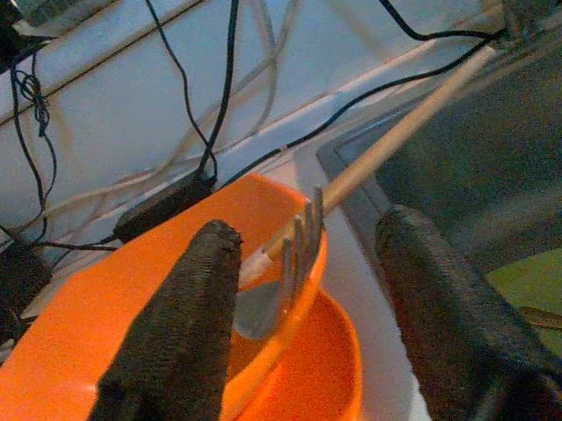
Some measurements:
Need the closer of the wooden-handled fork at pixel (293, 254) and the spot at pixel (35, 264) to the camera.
The wooden-handled fork at pixel (293, 254)
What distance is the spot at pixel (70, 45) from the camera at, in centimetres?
~38.5cm
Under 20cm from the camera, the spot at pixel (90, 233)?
No
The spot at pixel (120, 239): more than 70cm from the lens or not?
No
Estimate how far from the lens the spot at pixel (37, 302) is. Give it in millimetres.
~441mm
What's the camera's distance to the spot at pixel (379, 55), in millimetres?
~427mm
